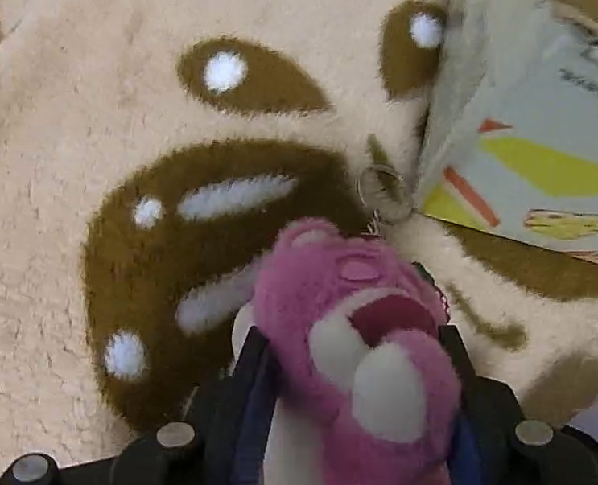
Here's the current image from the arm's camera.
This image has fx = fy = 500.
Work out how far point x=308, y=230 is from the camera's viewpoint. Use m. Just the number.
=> 0.124
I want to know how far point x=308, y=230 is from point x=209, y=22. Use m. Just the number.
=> 0.128
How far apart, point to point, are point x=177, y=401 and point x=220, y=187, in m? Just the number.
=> 0.078
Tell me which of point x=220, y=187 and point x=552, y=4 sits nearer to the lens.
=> point x=552, y=4
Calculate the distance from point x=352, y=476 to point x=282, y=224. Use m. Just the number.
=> 0.102
